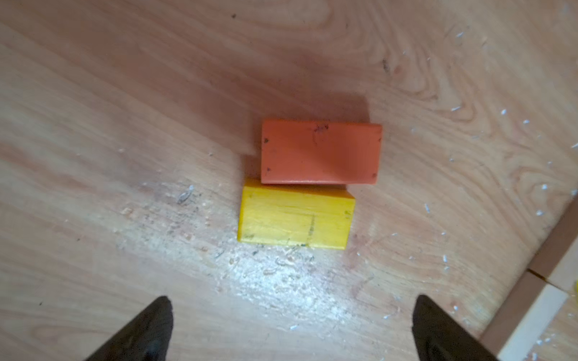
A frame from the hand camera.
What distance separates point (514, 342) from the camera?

176 millimeters

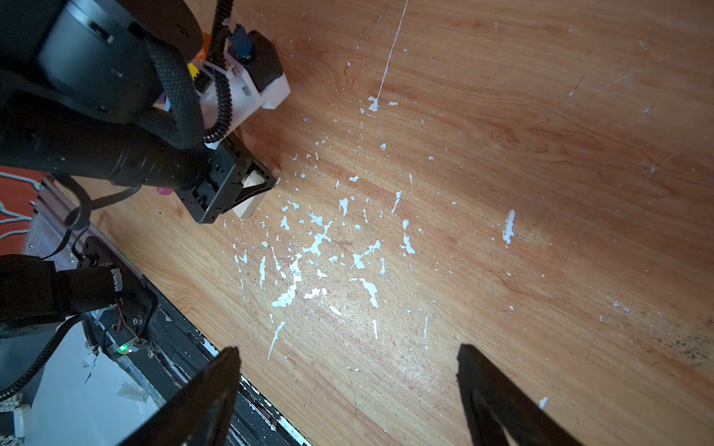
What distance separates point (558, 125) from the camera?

214 millimeters

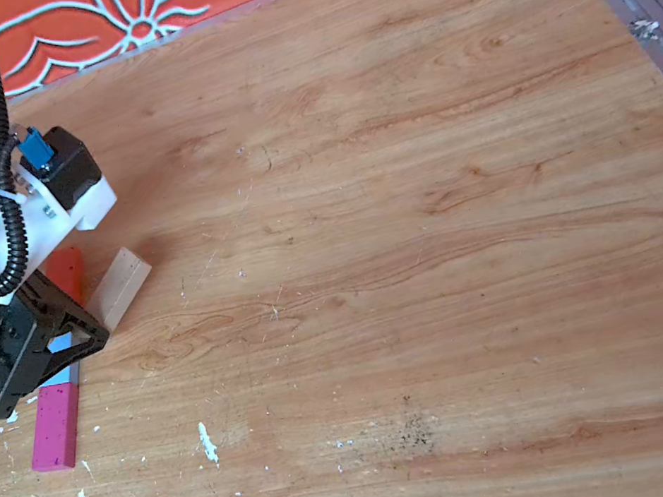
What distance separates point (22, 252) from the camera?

226 millimeters

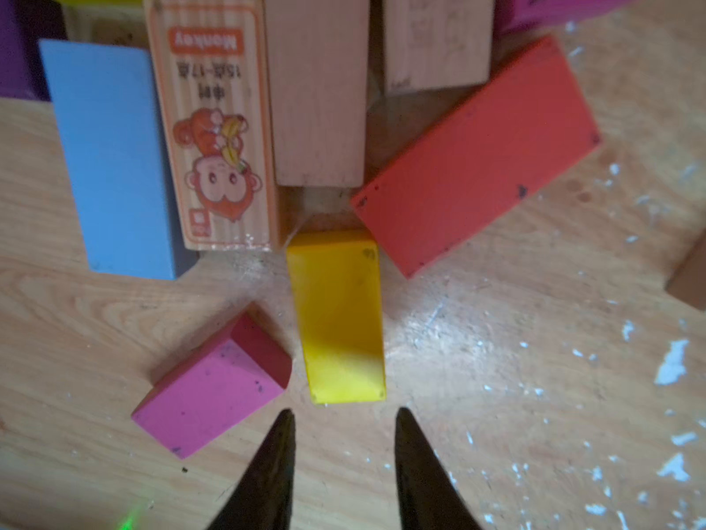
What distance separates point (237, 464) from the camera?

146 millimeters

